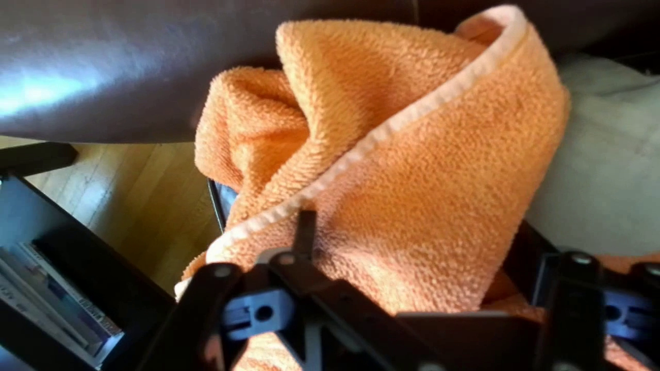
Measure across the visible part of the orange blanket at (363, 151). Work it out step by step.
Real size ≈ 17.5 cm
Endpoints: (196, 138), (546, 167)
Size in pixels = √((546 - 196)² + (167 - 138)²) = 351 px
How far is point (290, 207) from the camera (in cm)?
15.9
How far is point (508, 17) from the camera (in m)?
0.154
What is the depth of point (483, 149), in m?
0.151
